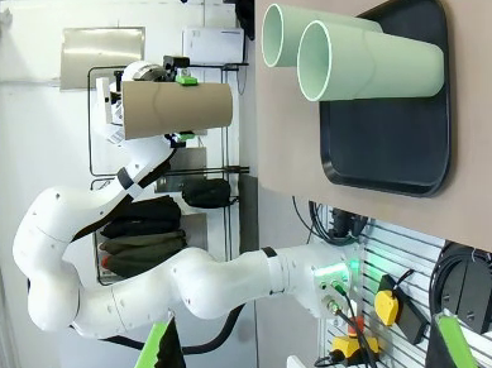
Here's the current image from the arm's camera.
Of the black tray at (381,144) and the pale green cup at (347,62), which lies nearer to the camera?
the pale green cup
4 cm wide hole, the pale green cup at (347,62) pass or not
no
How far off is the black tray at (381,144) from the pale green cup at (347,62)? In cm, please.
23.1 cm
